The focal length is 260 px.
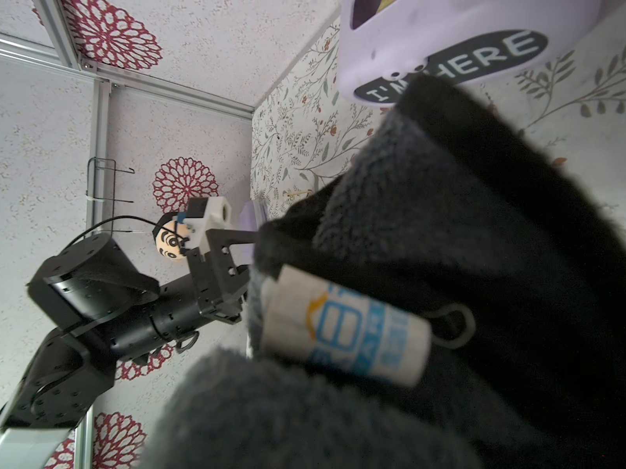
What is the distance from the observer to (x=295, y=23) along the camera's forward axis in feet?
1.613

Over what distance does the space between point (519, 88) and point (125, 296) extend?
37.8cm

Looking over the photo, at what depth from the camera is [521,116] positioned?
21.7cm

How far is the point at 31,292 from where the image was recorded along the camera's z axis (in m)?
0.195

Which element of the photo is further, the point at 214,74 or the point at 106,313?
the point at 214,74

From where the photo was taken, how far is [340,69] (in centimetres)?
25.6

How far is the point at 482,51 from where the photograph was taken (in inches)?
7.31

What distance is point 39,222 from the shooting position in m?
0.553

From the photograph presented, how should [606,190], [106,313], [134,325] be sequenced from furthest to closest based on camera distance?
[134,325] > [106,313] > [606,190]

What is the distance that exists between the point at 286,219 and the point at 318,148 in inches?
16.27

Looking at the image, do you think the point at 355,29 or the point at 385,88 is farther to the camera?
the point at 385,88

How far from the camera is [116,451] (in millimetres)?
635

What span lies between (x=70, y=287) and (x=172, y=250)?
437 millimetres

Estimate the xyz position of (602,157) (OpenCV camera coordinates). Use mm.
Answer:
(190, -47, 181)

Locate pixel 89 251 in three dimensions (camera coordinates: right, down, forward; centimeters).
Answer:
(-19.1, 1.3, 21.6)

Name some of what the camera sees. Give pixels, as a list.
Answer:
- cloth [458, 244]

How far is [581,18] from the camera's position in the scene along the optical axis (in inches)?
6.22

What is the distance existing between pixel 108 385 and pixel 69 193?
548 millimetres
